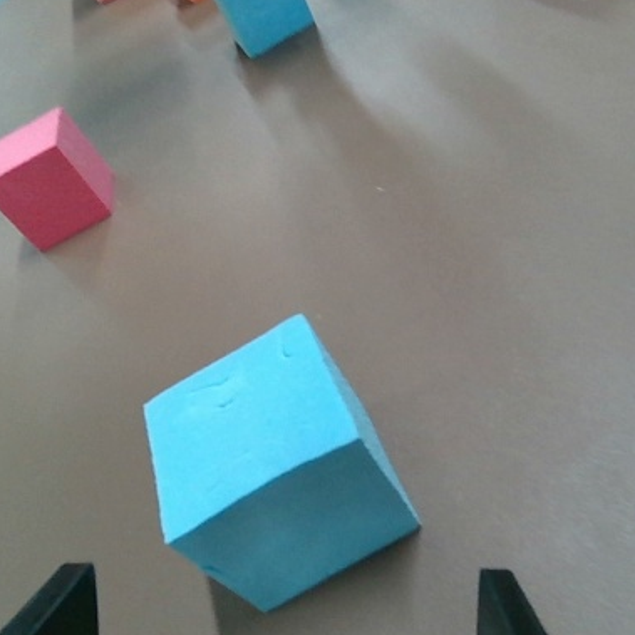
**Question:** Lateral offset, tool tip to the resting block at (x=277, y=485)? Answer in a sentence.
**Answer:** The lateral offset of the resting block at (x=277, y=485) from the gripper fingertips is 0.2 inches to the left.

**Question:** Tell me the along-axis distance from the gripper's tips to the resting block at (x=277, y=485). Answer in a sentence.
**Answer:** The fingertips would come level with the resting block at (x=277, y=485) after a forward move of 0.8 inches.

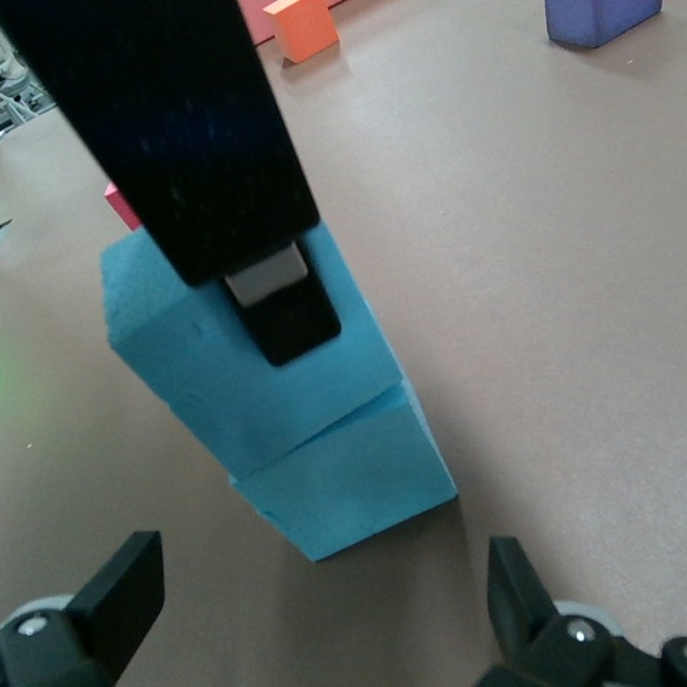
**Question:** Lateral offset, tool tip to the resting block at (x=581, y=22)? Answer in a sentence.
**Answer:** The lateral offset of the resting block at (x=581, y=22) from the gripper fingertips is 6.8 inches to the right.

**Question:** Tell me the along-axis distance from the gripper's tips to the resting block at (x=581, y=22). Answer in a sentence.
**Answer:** The fingertips would come level with the resting block at (x=581, y=22) after a forward move of 10.8 inches.

